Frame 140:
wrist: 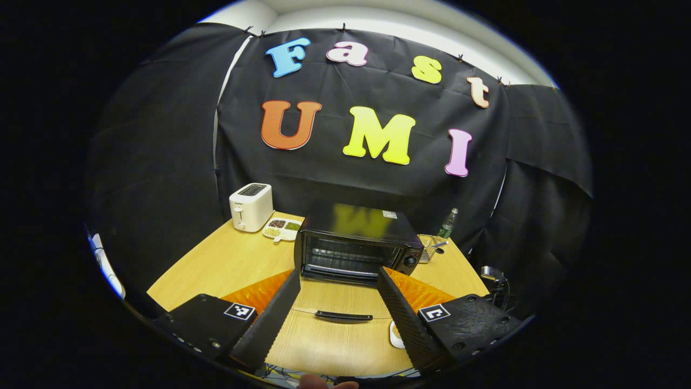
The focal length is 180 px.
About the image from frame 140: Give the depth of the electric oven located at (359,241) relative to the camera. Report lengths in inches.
15.1
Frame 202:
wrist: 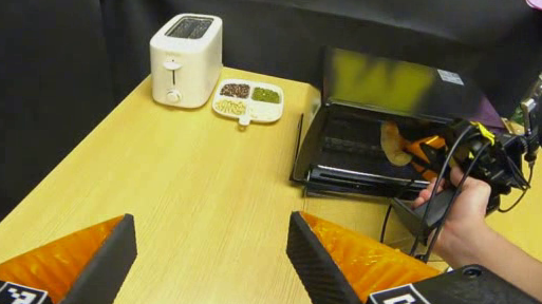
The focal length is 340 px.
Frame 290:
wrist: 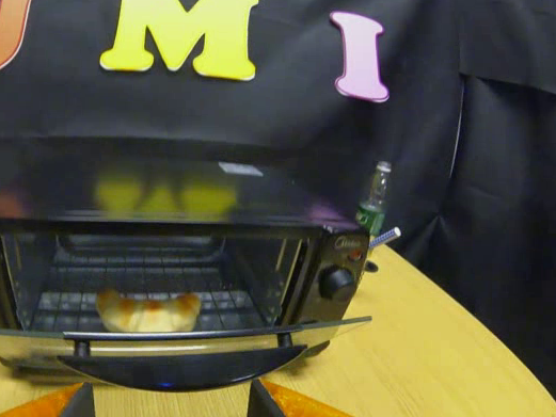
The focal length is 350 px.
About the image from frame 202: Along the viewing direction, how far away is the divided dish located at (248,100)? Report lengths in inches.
27.0
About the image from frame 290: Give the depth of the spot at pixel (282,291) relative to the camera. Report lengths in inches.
11.8
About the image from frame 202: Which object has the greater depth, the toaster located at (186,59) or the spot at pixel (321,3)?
spot at pixel (321,3)
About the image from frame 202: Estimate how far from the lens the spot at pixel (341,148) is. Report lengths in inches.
22.4
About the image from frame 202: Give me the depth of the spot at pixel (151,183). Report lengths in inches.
19.4
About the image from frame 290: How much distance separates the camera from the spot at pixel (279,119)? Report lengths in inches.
29.4
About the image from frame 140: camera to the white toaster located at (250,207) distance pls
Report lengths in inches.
21.1
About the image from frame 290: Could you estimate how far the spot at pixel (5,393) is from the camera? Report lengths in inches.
7.2
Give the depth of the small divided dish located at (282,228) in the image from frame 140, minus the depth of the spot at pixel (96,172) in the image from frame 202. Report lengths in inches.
5.8
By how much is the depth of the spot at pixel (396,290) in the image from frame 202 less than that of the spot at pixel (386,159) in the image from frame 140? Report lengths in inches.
28.4
